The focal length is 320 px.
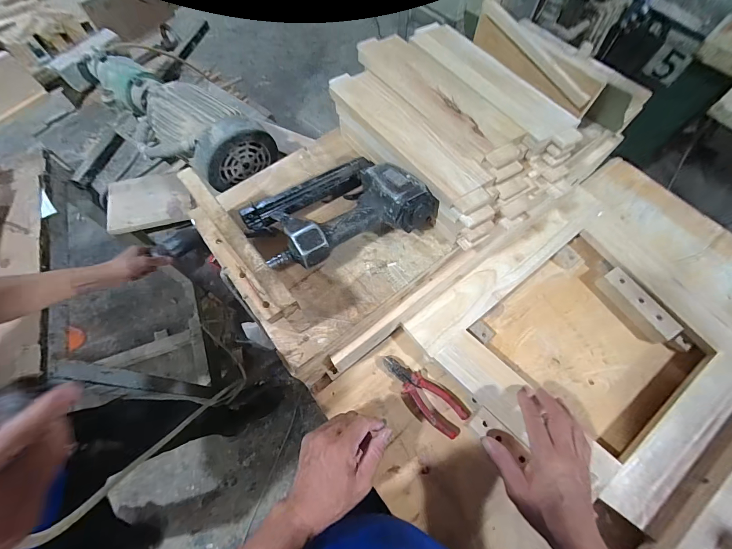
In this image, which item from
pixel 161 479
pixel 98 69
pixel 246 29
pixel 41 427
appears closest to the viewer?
pixel 41 427

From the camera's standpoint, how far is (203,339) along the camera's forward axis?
1.383m

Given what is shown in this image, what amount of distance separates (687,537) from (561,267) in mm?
404

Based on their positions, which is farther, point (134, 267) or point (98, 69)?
point (98, 69)

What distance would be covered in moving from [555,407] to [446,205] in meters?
0.313

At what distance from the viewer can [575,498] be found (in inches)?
14.35

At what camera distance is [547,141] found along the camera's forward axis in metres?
0.433

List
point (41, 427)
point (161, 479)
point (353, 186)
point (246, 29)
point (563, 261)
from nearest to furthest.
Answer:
point (41, 427), point (353, 186), point (563, 261), point (161, 479), point (246, 29)

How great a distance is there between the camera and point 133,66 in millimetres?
789

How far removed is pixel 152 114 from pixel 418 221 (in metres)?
0.669

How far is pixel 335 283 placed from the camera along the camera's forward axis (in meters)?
0.449

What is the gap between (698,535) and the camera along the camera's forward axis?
1.322ft

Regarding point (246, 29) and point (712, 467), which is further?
point (246, 29)

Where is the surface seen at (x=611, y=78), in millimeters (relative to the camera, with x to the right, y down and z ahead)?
(446, -355, 582)

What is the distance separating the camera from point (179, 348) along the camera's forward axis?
1400 mm

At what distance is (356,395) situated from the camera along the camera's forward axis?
1.732ft

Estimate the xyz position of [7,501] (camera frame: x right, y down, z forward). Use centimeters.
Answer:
(-22.9, 14.5, 20.5)

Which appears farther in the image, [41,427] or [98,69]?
[98,69]

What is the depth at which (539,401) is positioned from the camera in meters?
0.460

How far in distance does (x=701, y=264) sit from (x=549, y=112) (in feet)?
1.543

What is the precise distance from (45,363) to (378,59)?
2.713 feet

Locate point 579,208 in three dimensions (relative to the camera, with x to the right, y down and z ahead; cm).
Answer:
(41.4, -12.8, 62.0)

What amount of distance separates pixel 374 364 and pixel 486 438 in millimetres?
198
